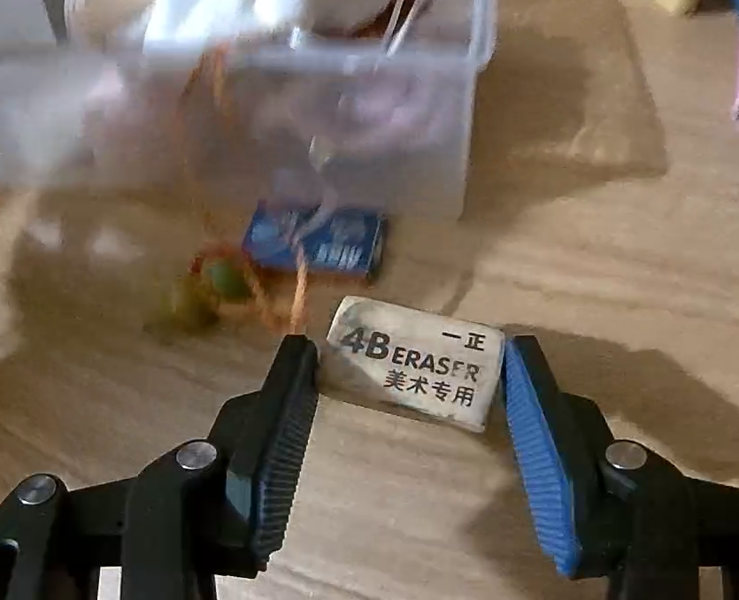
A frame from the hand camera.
* **farther target (pixel (423, 546), pixel (582, 227)):** Pixel (582, 227).
* **additional distance pixel (327, 419) beyond pixel (458, 592):** 3.1 cm.
* **estimated 3D distance, pixel (342, 129) to pixel (467, 235):** 5.9 cm.
